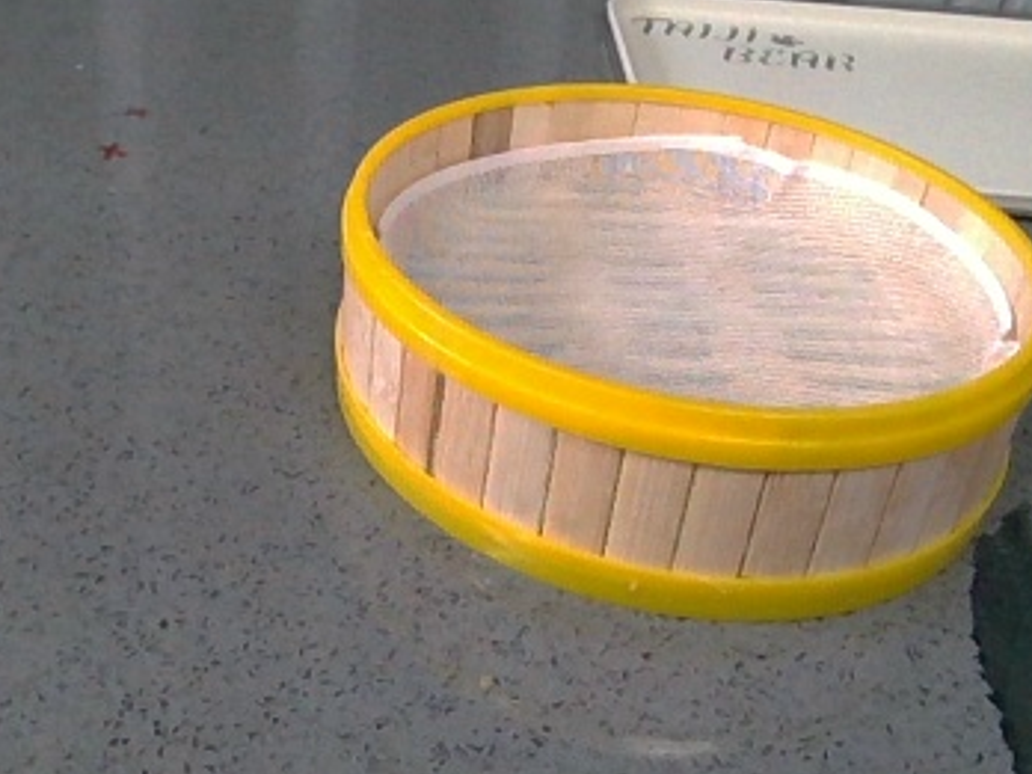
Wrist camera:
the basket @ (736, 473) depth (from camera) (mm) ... 290
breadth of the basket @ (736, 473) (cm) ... 18.3
